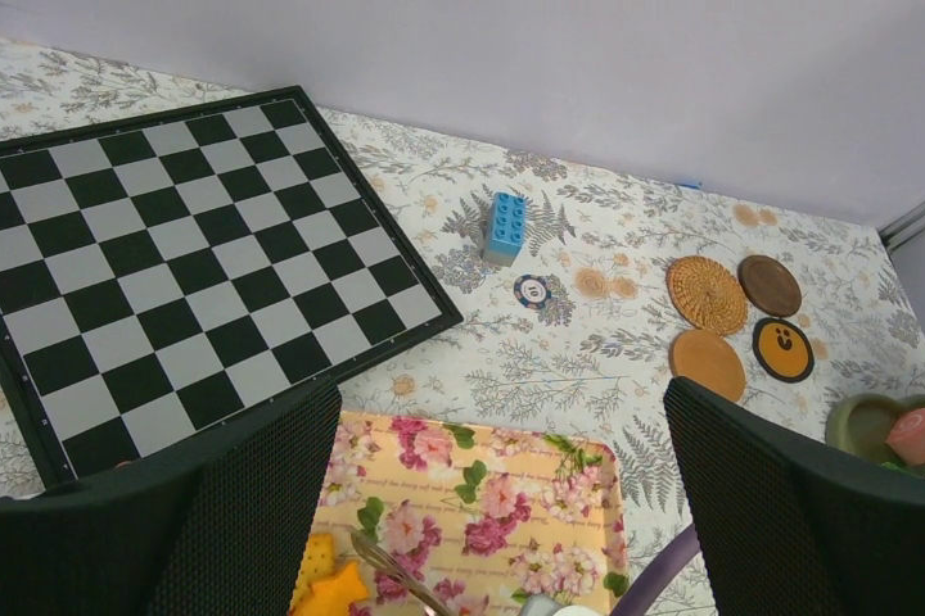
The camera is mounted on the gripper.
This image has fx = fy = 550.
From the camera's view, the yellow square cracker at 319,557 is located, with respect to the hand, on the left.
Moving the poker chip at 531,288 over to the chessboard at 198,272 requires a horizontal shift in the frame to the left.
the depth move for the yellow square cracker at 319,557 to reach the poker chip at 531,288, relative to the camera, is farther
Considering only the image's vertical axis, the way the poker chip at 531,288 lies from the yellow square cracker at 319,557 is up.
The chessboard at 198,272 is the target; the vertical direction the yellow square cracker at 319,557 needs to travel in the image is up.
